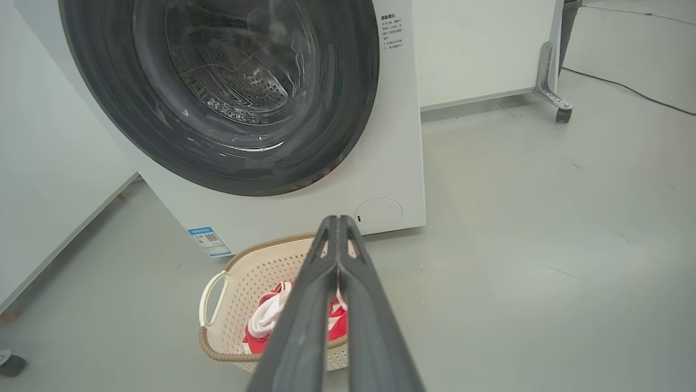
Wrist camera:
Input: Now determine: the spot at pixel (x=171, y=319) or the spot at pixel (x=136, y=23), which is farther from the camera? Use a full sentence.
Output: Of the spot at pixel (x=171, y=319) and the spot at pixel (x=136, y=23), the camera is farther from the spot at pixel (x=171, y=319).
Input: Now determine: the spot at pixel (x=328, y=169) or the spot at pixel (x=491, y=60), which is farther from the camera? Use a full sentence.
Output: Of the spot at pixel (x=328, y=169) and the spot at pixel (x=491, y=60), the camera is farther from the spot at pixel (x=491, y=60).
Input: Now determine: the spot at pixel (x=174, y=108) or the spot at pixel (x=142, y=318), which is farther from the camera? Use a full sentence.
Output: Of the spot at pixel (x=174, y=108) and the spot at pixel (x=142, y=318), the camera is farther from the spot at pixel (x=142, y=318).
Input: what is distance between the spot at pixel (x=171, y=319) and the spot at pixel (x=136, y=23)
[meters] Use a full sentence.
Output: From the spot at pixel (x=171, y=319) to the spot at pixel (x=136, y=23) it is 0.637 m.
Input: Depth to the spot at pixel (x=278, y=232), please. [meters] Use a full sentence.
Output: The distance from the camera to the spot at pixel (x=278, y=232) comes out to 0.666 m.
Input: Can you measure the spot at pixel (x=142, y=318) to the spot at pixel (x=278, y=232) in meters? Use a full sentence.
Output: The distance separating the spot at pixel (x=142, y=318) and the spot at pixel (x=278, y=232) is roughly 0.443 m.
